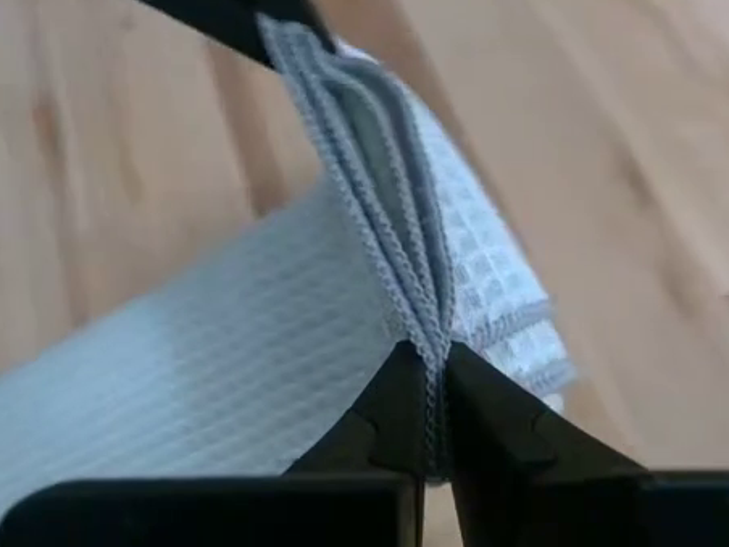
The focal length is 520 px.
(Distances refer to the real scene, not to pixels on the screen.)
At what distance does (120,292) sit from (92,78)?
0.096m

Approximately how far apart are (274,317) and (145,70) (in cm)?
12.8

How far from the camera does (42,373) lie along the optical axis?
17.8cm

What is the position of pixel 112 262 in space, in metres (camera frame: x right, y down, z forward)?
(-0.094, -0.004, 0.202)

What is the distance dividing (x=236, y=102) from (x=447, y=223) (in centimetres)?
11.6

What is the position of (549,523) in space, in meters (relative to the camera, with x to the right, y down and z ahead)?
(0.018, 0.024, 0.050)

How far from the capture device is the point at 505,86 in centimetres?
16.3

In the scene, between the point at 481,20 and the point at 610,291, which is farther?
the point at 481,20

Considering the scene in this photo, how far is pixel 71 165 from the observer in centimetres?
21.8

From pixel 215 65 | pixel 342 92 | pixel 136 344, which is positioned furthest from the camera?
pixel 215 65

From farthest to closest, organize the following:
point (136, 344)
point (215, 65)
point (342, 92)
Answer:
point (215, 65)
point (136, 344)
point (342, 92)

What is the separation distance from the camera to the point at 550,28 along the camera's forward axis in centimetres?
16.2

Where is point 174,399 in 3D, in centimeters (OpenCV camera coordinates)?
(-5.7, 3.8, 16.1)

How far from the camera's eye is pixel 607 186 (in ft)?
0.483

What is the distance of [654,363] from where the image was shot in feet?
0.443

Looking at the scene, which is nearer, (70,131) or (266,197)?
(266,197)

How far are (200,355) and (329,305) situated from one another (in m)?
0.045

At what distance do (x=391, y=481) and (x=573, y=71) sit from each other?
15.6 centimetres

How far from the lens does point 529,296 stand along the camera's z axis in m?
0.117

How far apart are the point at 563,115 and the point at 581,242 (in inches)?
1.57

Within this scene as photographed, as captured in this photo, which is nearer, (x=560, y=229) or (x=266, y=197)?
(x=560, y=229)

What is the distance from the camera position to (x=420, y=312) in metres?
0.102

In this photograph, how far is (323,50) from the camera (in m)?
0.116
